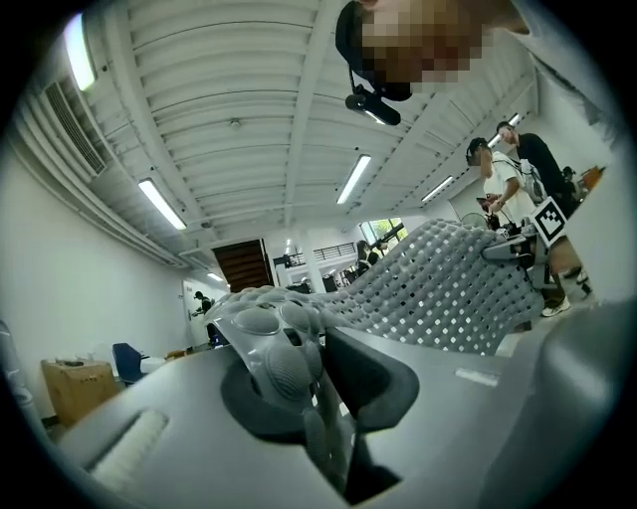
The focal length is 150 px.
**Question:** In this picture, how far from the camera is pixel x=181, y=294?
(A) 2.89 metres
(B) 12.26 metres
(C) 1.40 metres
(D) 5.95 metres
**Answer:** A

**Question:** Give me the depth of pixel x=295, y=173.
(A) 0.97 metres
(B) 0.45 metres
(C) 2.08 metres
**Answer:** C

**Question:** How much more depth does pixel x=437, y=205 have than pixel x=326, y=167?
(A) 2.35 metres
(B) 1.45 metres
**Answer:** A

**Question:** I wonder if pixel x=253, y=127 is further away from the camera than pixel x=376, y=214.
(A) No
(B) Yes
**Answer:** A

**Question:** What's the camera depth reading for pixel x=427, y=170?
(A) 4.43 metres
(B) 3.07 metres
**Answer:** B

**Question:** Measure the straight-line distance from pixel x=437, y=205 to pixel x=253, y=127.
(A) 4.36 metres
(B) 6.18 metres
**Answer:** B

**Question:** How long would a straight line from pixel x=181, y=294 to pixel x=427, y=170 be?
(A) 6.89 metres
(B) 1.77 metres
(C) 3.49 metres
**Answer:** A

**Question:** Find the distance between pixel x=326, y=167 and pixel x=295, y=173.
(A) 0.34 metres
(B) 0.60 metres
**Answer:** B

